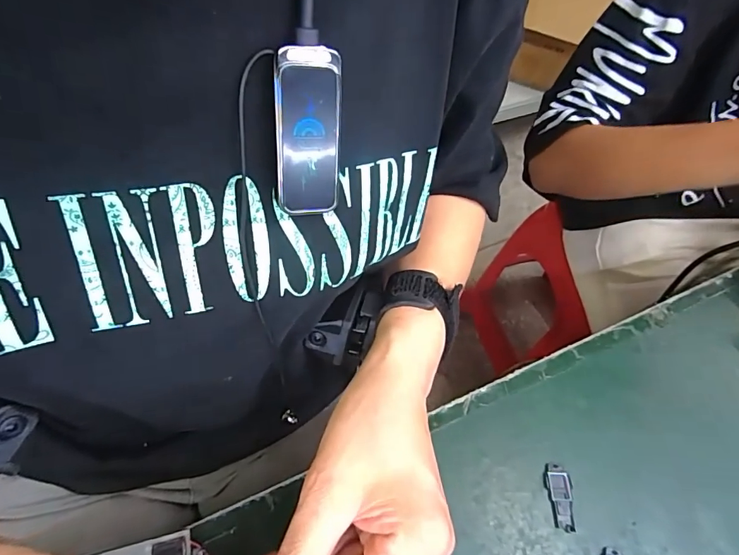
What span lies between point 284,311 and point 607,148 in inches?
16.03

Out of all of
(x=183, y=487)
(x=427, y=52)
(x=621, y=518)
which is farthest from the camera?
(x=183, y=487)

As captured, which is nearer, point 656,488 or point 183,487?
point 656,488

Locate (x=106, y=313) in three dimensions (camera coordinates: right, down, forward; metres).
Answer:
(-0.111, 0.015, 0.188)

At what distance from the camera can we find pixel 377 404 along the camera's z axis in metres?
0.21

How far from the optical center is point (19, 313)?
0.17 meters

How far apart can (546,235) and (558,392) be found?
59.7 cm

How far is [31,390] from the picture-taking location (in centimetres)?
19.3

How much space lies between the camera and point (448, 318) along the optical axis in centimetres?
27.0

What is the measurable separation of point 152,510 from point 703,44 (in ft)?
2.32

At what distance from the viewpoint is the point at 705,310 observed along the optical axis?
1.250 feet

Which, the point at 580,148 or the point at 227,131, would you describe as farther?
the point at 580,148

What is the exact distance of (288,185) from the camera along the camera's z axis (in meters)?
0.19

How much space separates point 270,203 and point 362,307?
117 mm

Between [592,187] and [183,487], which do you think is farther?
[592,187]

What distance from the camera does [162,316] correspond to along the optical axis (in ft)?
0.66

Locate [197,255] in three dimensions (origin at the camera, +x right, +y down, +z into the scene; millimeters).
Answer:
(-76, -10, 196)

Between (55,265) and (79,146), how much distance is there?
0.05 metres

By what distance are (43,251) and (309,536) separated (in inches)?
6.08

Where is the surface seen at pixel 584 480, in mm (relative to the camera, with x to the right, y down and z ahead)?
(144, 135, 298)

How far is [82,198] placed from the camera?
0.17 metres

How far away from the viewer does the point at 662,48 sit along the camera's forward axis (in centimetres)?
45.2

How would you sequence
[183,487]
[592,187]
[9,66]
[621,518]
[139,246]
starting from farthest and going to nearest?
[592,187]
[183,487]
[621,518]
[139,246]
[9,66]
